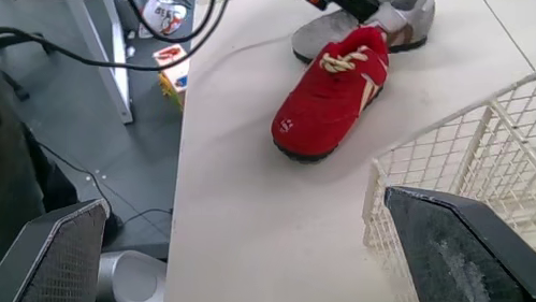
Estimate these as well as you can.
Find the true width of the red shoe at pixel (344, 78). Measure in cm. Just the number.
Answer: 7
how long is the thing, the red shoe at pixel (344, 78)
Measure in cm. Just the number.
Answer: 16
Give me the range from the camera to the small shoe at pixel (404, 16). Measure in cm. Just the number.
Answer: 45
What is the depth value of the red shoe at pixel (344, 78)? Measure in cm. Just the number.
Answer: 40
